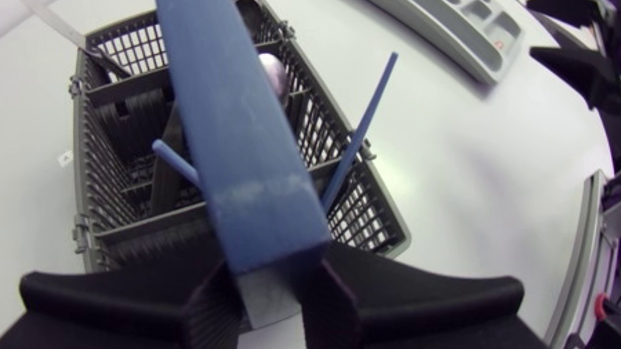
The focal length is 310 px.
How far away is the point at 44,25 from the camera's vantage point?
32.8 cm

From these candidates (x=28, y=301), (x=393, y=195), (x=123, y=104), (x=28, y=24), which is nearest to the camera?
(x=28, y=301)

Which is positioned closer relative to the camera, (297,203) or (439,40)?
(297,203)

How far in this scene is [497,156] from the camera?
1.127 feet

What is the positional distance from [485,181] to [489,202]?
2.5cm

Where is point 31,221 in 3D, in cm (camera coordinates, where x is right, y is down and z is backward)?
(-26.5, 5.2, -21.0)

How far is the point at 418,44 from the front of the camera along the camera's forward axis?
0.416 m

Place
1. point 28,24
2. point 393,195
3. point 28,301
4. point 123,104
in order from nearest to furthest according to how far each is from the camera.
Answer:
point 28,301
point 123,104
point 393,195
point 28,24

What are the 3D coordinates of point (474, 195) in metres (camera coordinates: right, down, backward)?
(0.180, 0.025, -0.310)

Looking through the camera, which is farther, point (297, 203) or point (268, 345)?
point (268, 345)

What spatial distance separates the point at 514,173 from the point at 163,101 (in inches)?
15.64

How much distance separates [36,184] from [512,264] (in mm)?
507

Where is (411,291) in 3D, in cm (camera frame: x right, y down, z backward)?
(1.8, 2.0, -5.0)

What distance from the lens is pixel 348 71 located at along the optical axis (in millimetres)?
360

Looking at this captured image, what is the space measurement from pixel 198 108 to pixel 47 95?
374mm

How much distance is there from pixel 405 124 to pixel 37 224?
39.7cm

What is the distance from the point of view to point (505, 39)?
19.11 inches

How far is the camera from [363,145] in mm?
190

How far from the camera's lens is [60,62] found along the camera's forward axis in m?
0.298

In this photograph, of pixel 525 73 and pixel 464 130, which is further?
pixel 525 73

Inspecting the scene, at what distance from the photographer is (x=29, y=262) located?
0.633 feet

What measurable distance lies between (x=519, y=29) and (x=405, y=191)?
0.498m

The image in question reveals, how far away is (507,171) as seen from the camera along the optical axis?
13.20 inches
